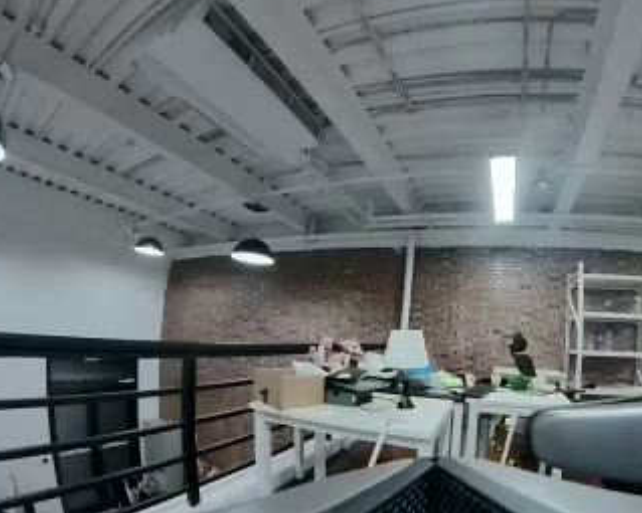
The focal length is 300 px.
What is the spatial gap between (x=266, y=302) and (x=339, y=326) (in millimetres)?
1489

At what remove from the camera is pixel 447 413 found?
118.7 cm

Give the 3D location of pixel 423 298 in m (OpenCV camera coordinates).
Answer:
(1.371, 0.558, 3.953)

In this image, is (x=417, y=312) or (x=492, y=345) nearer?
(x=492, y=345)

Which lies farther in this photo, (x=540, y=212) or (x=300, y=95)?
(x=540, y=212)

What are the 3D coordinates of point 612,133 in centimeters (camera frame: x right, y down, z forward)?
(246.6, -128.3, 188.5)

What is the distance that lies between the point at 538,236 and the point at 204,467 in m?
6.922

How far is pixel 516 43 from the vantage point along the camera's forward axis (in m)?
1.570

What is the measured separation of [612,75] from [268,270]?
5231 mm

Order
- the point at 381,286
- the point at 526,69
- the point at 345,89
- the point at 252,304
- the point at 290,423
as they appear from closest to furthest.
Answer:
1. the point at 290,423
2. the point at 526,69
3. the point at 345,89
4. the point at 381,286
5. the point at 252,304

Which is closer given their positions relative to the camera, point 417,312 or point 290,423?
point 290,423

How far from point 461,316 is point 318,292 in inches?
88.45

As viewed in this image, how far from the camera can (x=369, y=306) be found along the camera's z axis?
4352 mm

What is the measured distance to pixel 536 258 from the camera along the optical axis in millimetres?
3268

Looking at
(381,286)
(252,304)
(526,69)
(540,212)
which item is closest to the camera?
(526,69)

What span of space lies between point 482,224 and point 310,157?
2.313 meters

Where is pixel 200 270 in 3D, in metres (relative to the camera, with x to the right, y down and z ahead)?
(-2.518, 0.245, 6.596)

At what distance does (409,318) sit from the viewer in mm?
3889

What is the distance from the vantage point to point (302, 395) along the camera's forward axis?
1243mm

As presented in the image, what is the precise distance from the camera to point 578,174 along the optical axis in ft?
6.786

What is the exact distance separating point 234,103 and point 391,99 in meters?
1.227

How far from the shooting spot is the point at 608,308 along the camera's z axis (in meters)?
2.547

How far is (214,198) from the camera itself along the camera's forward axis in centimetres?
518.3
